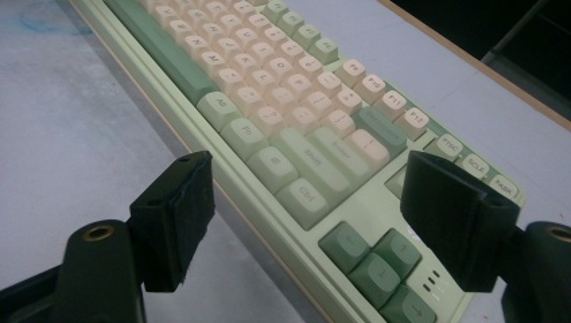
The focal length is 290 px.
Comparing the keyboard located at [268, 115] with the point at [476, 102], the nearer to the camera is the keyboard located at [268, 115].
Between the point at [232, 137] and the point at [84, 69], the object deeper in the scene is the point at [84, 69].
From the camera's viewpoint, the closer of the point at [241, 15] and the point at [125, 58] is the point at [125, 58].
